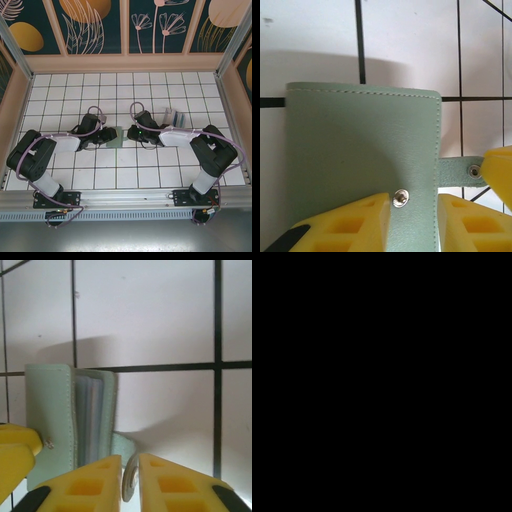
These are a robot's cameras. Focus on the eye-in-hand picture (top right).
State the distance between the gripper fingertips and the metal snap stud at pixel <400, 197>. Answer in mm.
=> 8
